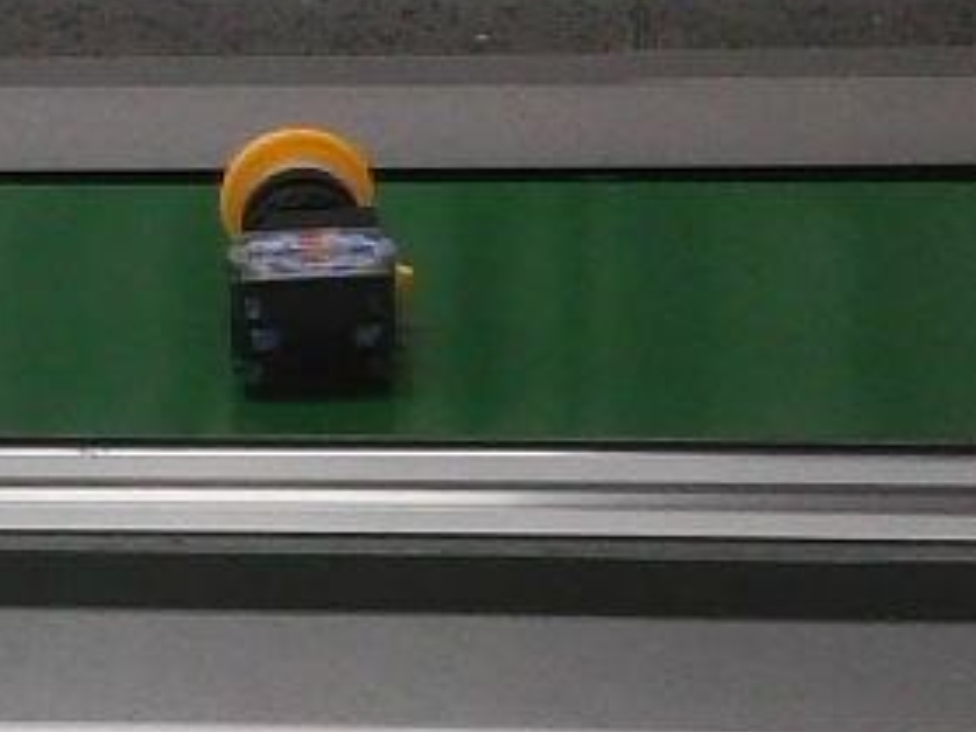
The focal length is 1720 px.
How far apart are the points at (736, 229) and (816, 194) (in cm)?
3.2
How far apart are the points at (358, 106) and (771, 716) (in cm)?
36.8
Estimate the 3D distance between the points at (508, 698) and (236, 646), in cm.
6.6
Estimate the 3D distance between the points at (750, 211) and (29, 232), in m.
0.193
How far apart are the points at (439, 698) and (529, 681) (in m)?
0.022
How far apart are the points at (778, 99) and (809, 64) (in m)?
0.018
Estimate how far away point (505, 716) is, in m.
0.381
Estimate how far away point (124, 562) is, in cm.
44.1
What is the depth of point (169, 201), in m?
0.481
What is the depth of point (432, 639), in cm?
40.8
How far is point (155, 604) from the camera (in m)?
0.422
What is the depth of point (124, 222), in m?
0.470
